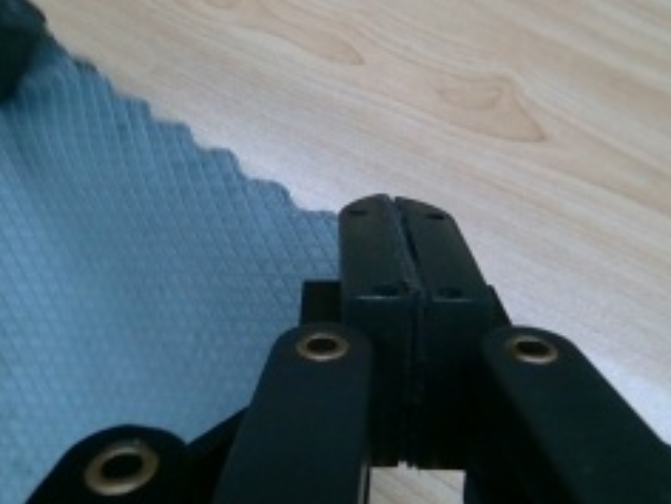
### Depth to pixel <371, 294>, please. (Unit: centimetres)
7.8 cm.

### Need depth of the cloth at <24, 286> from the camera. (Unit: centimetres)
15.0 cm.

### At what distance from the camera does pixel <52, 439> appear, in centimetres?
14.6 cm.

